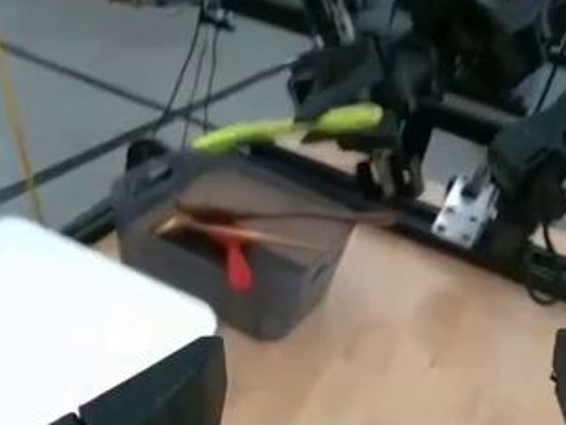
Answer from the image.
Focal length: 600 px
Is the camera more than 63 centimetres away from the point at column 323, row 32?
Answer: No
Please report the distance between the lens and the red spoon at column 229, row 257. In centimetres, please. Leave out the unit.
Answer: 51.5
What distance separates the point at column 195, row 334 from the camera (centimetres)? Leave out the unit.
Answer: 40.0
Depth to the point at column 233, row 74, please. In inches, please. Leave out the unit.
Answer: 137.9
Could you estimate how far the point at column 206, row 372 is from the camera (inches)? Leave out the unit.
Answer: 3.6
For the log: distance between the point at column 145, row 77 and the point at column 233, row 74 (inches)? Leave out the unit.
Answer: 20.1
